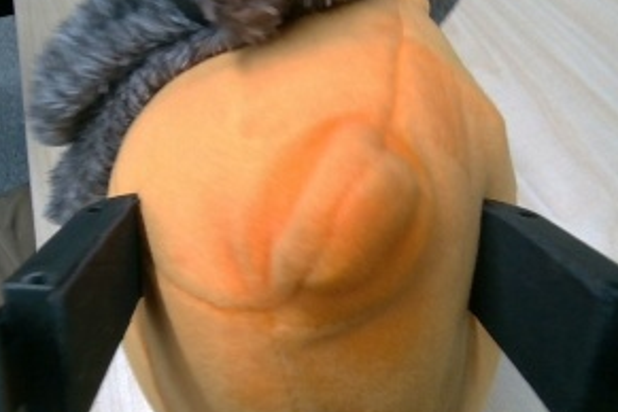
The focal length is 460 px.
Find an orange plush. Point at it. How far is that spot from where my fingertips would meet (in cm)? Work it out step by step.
Where the fingertips would meet: pixel (293, 216), depth: about 11.2 cm
Orange plush: pixel (315, 162), depth: about 7.1 cm
Ahead = object depth - fingertip depth = 7.1 - 11.2 = -4.1 cm
Right of the fingertips: about 0.0 cm
Down from the fingertips: about -1.1 cm
Straight-line distance = sqrt(ahead^2 + right^2 + down^2) = sqrt((-4.1)^2 + 0.0^2 + (-1.1)^2) = 4.2 cm
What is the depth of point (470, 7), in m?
0.277
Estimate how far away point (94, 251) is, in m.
0.073
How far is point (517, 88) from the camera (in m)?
0.240
